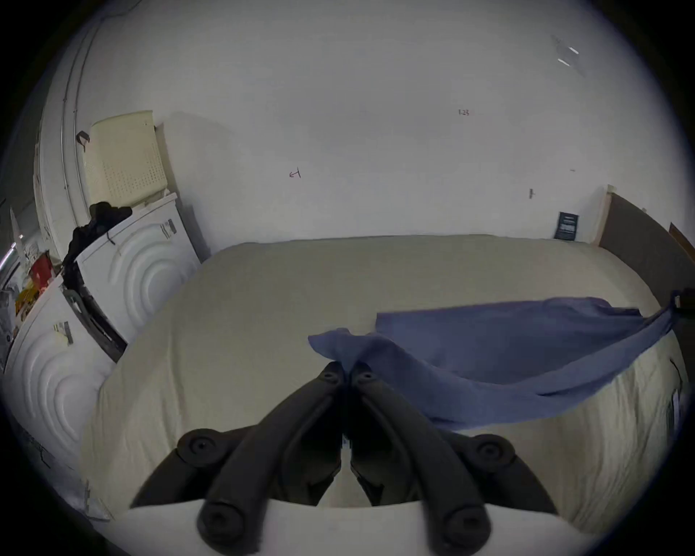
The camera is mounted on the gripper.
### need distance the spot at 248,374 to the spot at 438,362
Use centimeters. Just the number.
34.0

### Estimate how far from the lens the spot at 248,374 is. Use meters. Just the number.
0.326

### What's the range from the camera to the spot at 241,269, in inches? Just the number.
26.3

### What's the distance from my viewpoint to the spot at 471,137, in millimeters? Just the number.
530

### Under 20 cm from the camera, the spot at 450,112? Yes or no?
no

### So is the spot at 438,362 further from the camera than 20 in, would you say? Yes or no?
no

